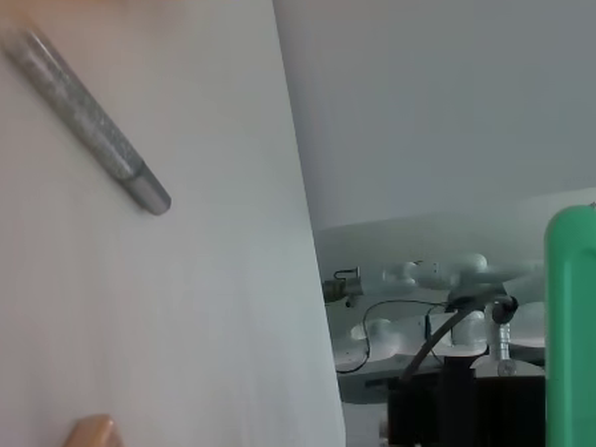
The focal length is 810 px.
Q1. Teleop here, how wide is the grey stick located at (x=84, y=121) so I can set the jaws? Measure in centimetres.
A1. 1.5 cm

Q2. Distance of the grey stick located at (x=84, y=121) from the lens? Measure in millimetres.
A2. 326 mm

